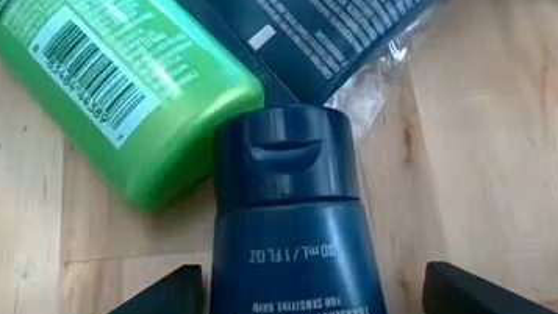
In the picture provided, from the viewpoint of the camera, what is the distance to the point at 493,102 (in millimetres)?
131

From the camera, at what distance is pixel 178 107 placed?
0.101 meters

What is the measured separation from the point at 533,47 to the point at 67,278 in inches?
5.16

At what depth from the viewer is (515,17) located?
14.2 centimetres

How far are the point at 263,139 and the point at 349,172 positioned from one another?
1.8 cm

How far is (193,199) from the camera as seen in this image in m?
0.118

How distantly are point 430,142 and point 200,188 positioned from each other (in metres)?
0.057

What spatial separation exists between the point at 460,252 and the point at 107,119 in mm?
82

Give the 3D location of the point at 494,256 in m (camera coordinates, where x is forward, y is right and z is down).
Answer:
(0.115, 0.049, 0.023)

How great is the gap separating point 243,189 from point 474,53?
7.9cm

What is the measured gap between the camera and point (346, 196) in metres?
0.095

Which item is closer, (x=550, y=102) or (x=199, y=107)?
(x=199, y=107)

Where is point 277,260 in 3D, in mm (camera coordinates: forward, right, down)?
(90, 0, 18)

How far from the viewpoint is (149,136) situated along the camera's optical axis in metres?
0.099

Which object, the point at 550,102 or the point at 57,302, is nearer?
the point at 57,302

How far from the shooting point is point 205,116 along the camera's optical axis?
0.102 meters

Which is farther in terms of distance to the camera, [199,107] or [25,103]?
[25,103]

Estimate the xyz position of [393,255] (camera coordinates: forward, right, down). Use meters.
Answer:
(0.115, 0.026, 0.022)

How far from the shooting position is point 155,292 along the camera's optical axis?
86 millimetres

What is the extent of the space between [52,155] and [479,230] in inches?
4.04

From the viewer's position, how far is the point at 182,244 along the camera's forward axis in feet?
0.374
